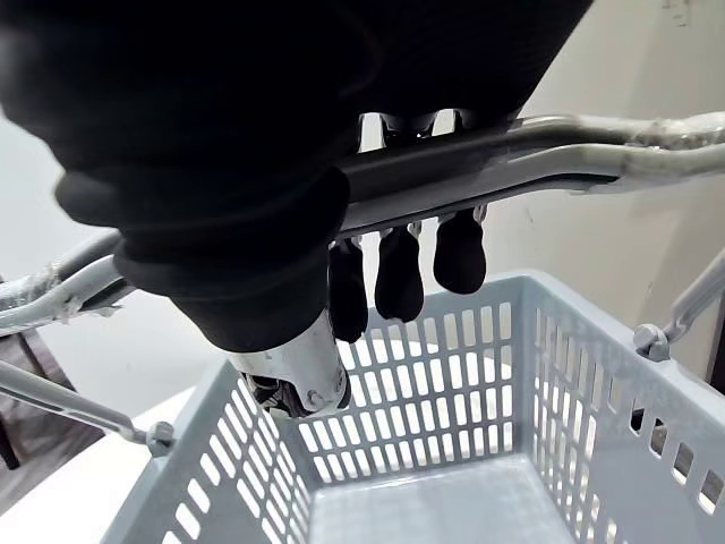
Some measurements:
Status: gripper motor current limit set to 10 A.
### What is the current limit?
10 A

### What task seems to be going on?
The robotic hand seems to be grasping the basket's handles, perhaps to lift or carry it.

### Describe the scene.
A dark robotic hand with black fingertips and a metallic thumb part reaches over a grey-blue plastic basket with slotted walls. The basket's two handles are raised and run beneath the palm, with bits of clear plastic wrap on them. The basket looks empty and sits on a white surface near a pale wall.

### Camera-to-point at (144, 384) range?
59.3 centimetres

### Along the viewing direction, how far away is the handle bars seen at (544, 152)?
9.4 centimetres

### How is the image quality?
The scene is brightly lit, but the hand is very dark and its nearest part is blurry.

